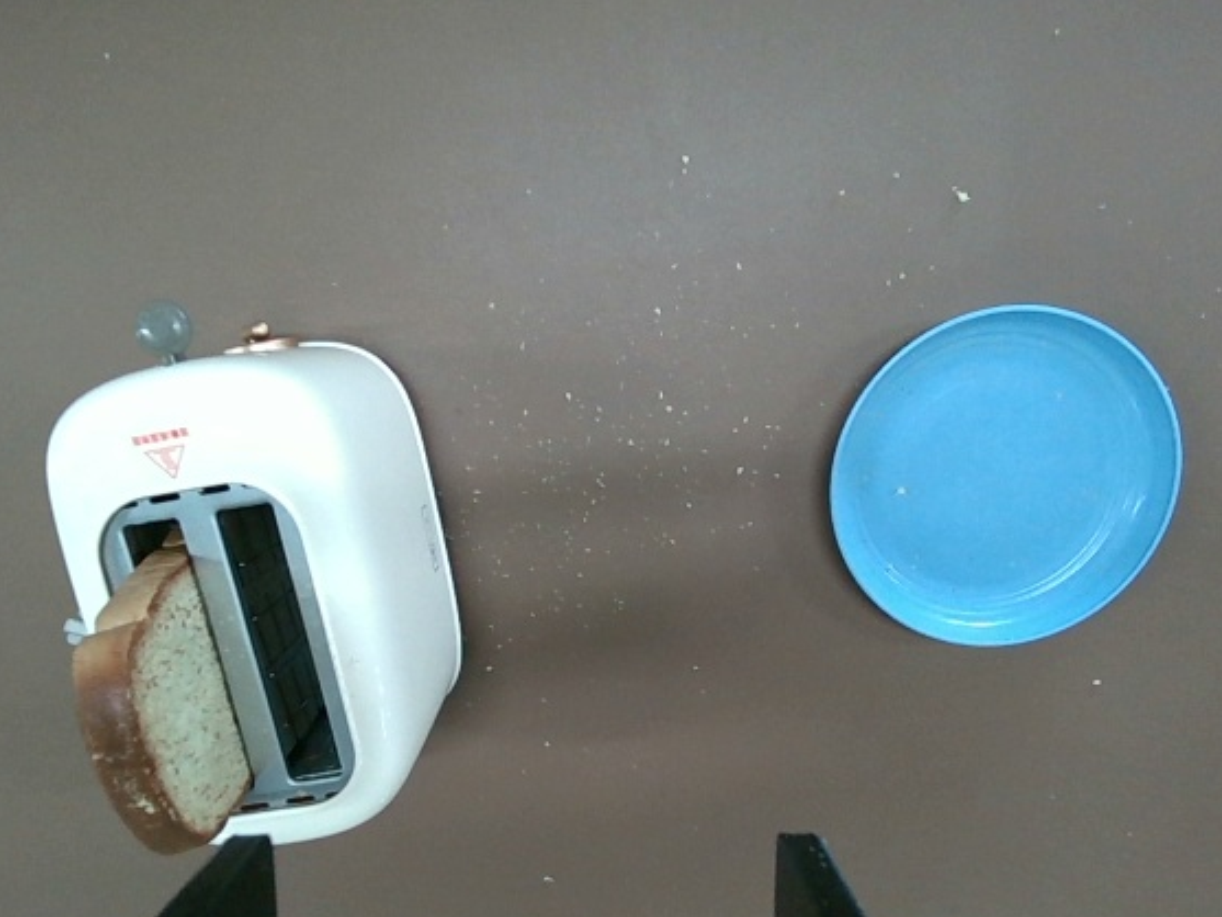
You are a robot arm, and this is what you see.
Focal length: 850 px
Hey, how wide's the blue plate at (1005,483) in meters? About 0.196 metres.
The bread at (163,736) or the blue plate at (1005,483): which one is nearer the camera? The bread.
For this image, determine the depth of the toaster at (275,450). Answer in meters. About 0.342 metres.
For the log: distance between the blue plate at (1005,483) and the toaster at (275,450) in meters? About 0.405 metres.
